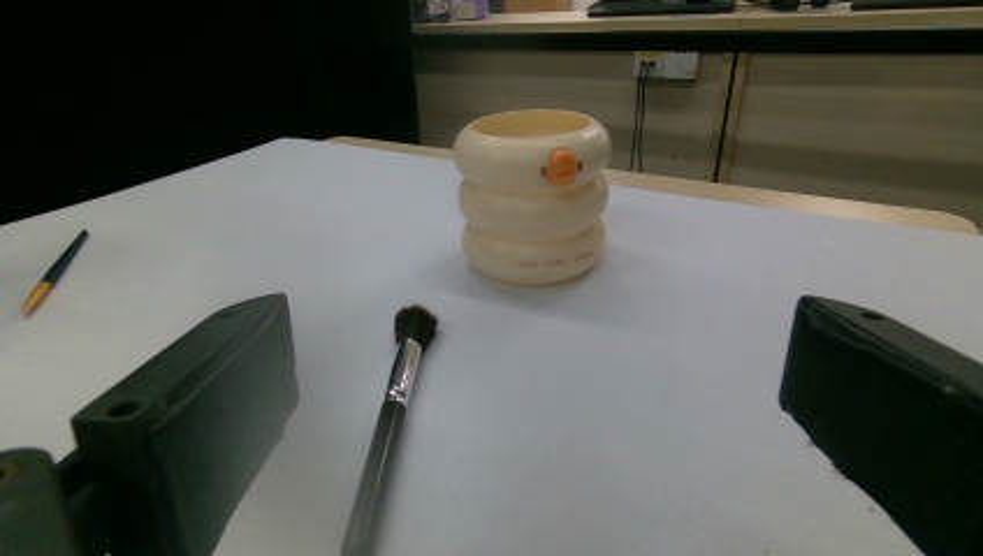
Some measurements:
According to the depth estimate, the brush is 0.23 m from the camera.
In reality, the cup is 0.10 m wide.
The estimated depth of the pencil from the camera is 0.39 m.
